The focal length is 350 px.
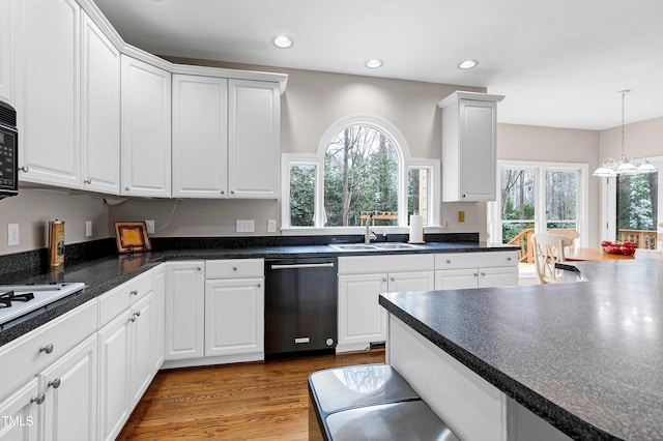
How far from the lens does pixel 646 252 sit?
3439mm

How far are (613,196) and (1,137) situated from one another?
722cm

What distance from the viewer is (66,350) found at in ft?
4.28

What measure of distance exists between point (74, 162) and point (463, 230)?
3.62m

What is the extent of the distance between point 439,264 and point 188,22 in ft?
9.52

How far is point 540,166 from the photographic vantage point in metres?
5.55

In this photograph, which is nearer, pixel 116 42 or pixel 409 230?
pixel 116 42

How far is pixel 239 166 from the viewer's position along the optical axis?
3.01 m

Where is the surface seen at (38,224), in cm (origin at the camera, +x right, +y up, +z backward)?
(-177, -2, -209)

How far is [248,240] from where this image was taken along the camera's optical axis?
3338 mm

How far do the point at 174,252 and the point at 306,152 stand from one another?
5.11 ft

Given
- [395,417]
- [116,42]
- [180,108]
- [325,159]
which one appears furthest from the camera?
[325,159]

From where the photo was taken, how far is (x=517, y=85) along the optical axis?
3.95 m

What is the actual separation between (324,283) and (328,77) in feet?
6.98

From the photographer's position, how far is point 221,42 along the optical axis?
2.99m

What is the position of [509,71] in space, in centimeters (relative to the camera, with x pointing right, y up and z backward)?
(185, 154, -359)

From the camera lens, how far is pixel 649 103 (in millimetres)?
4445

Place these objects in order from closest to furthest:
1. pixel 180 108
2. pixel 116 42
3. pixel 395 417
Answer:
pixel 395 417 → pixel 116 42 → pixel 180 108

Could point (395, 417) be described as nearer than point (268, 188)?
Yes

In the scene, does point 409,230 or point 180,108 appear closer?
point 180,108

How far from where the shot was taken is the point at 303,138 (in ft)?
11.5

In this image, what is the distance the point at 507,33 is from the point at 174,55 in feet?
9.61

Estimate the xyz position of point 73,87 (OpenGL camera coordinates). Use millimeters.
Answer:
(-1407, 725, -1881)
